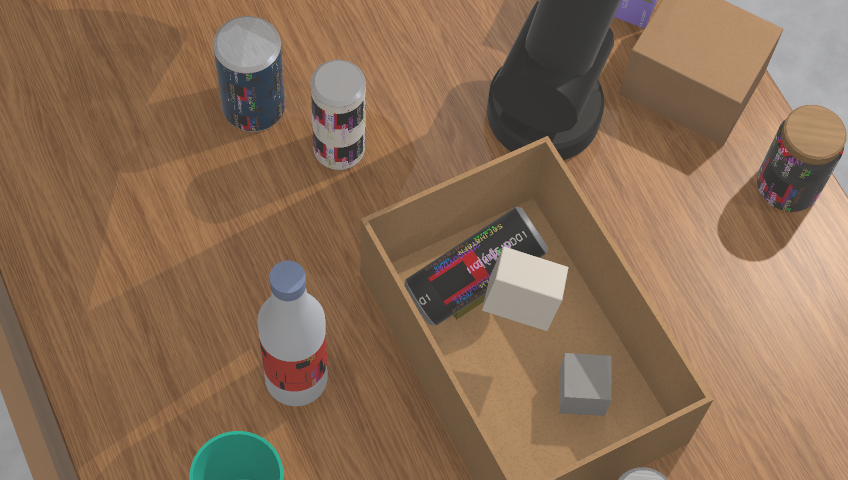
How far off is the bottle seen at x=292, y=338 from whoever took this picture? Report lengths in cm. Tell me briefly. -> 140 centimeters or so.
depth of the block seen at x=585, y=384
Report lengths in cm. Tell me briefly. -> Approximately 151 centimeters.
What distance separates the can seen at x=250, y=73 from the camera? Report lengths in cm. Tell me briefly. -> Looks like 156 centimeters.
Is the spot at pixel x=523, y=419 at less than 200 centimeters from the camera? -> yes
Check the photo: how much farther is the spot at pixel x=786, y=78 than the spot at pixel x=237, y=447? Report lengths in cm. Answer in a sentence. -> Depth difference is 123 centimeters.
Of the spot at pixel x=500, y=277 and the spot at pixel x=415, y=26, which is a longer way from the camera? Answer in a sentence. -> I'd go with the spot at pixel x=415, y=26.
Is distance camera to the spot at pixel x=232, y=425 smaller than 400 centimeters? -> yes
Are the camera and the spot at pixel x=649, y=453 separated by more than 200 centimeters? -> no
